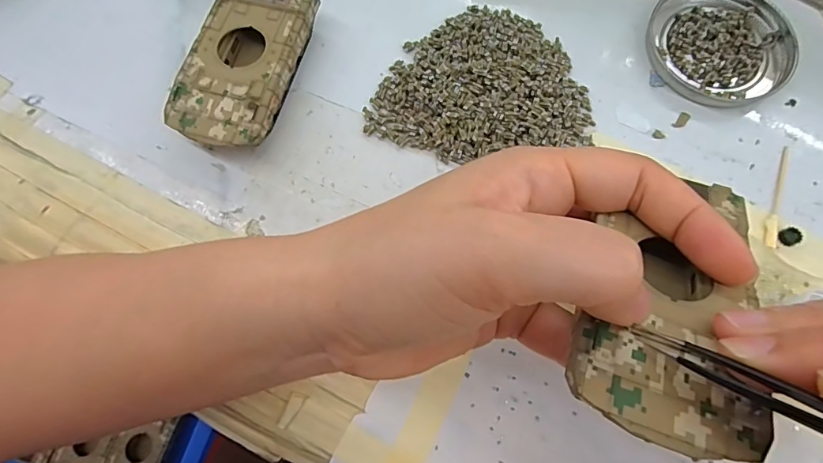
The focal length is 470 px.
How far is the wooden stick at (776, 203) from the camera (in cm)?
23.9
